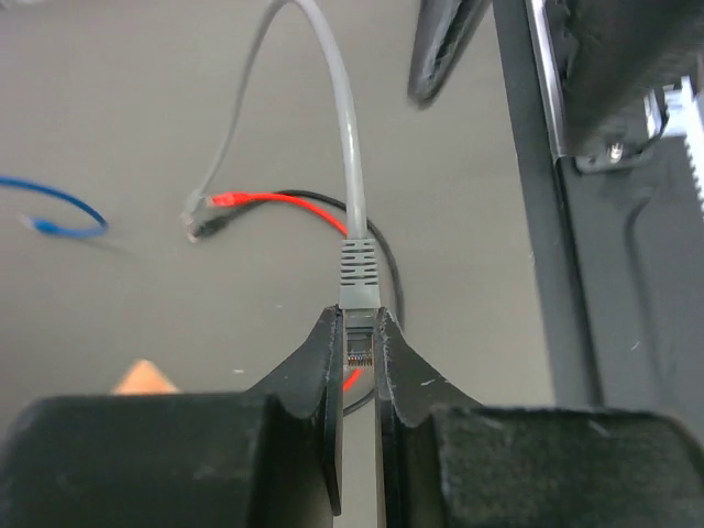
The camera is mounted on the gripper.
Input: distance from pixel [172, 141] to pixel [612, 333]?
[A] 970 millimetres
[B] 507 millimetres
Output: B
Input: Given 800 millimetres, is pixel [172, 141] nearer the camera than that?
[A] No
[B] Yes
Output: B
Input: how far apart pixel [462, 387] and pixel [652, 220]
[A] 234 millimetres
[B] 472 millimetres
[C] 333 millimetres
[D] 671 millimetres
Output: A
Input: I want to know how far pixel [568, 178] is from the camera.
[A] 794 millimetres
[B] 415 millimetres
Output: B
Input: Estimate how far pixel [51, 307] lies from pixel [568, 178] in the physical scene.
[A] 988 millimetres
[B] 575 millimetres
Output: B
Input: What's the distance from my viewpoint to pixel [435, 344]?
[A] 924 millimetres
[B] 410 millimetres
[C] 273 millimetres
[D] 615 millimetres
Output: B
